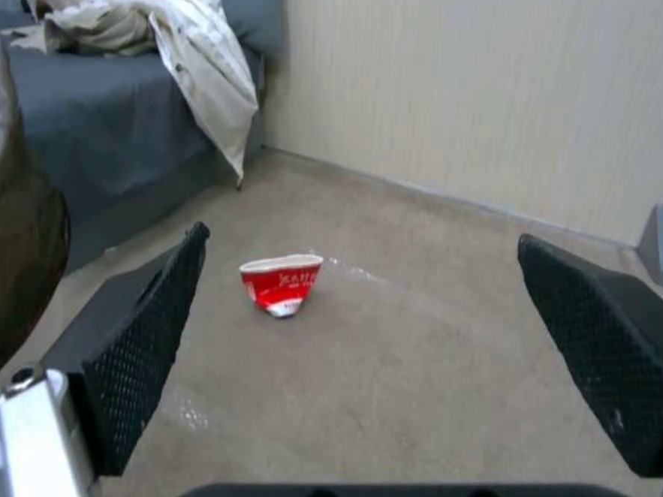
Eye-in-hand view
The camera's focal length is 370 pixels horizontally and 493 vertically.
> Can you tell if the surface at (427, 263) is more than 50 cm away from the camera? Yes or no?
Yes.
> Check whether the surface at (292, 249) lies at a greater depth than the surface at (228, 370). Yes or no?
Yes.
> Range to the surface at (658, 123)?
Around 88.9 cm.
